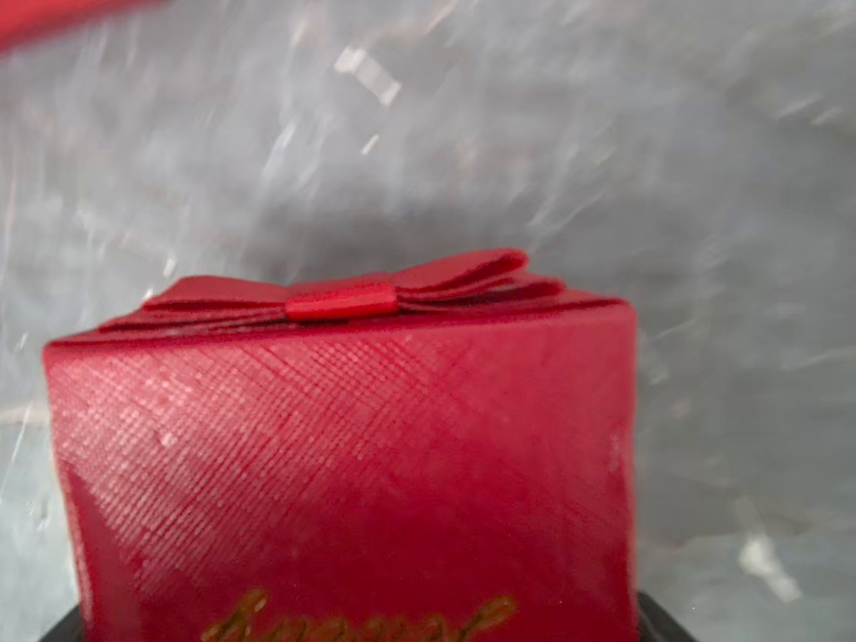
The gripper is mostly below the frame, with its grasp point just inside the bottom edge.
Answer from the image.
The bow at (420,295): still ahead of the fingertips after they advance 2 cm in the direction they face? no
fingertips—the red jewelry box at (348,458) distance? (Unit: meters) about 0.038 m
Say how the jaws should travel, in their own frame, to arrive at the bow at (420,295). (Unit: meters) 0.007 m right, 0.054 m up and 0.009 m forward
